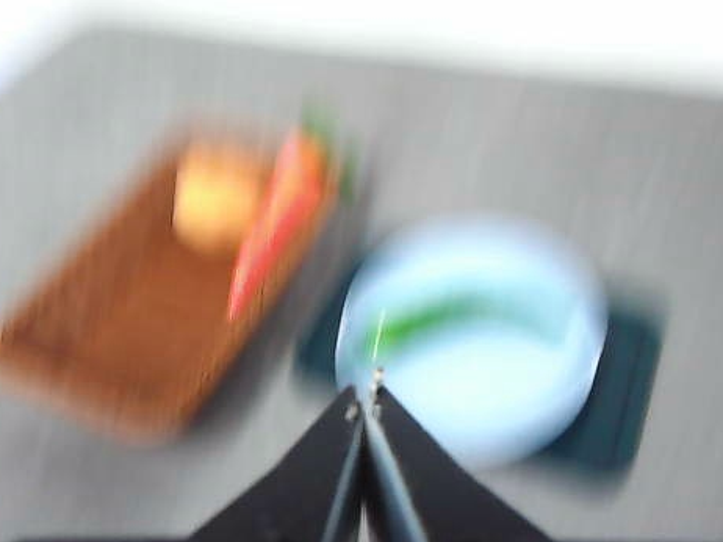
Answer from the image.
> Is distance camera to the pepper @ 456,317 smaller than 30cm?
No
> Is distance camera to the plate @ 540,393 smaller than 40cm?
No
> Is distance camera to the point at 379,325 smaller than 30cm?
No
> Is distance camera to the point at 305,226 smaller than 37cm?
No
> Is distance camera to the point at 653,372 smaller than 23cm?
No
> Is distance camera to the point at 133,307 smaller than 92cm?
Yes
